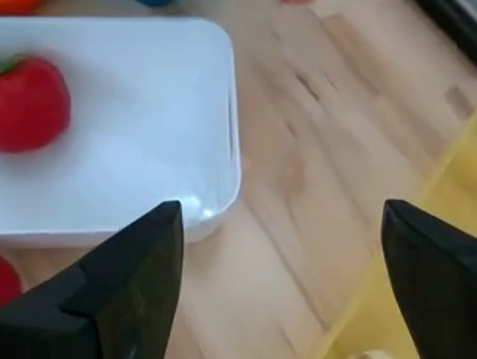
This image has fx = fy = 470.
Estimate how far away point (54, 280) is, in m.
0.070
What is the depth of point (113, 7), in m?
0.419
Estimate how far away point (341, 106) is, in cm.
39.1
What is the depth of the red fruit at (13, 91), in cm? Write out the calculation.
Actual size: about 6.0 cm
Edges: (8, 59), (24, 150)
Size in pixels = sqrt((24 - 8)^2 + (150 - 59)^2) = 92 px
Distance = focal length * actual size / size in pixels = 470 * 6.0 / 92 = 30.7 cm
